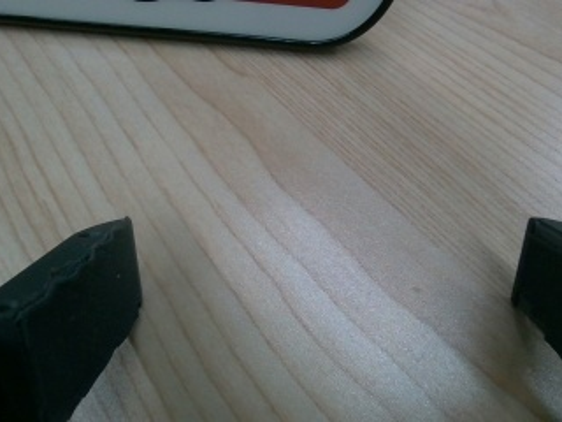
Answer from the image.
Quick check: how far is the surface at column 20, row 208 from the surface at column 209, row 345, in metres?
0.068 m
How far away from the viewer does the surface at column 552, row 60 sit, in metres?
0.130 m
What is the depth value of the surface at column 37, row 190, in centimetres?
11.2 cm
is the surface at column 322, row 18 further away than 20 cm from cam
nope
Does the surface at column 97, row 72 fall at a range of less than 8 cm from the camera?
nope
